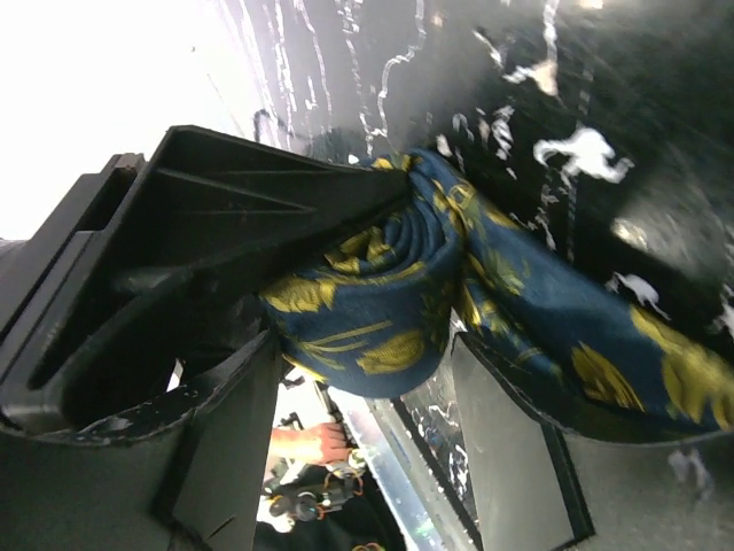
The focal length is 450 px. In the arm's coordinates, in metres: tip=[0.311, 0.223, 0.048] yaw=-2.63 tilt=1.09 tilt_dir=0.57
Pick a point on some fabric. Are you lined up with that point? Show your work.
Fabric: pixel (360, 318)
Going straight down, the gripper lands at: (472, 289)
Gap right in the image ~ 0.007 m (as if seen from straight overhead; perspective puts the point's pixel left of the landing spot)
Gap up in the image ~ 0.026 m (as if seen from straight overhead; perspective puts the point's pixel below the landing spot)
Image right, in the arm's axes = (cos(yaw), sin(yaw)) = (cos(-2.63), sin(-2.63)) = (-0.872, -0.490)
Image up, in the arm's axes = (-sin(yaw), cos(yaw)) = (0.490, -0.872)
Move = gap right * image right + gap up * image up = 0.007 * (-0.872, -0.490) + 0.026 * (0.490, -0.872) = (0.007, -0.026) m
Goal = tip + move = (0.311, 0.223) + (0.007, -0.026) = (0.318, 0.197) m
Length of the move = sqrt(0.007**2 + (-0.026)**2) = 0.027 m
Lined up (within 0.02 m)? 0.027 >= 0.02, so no
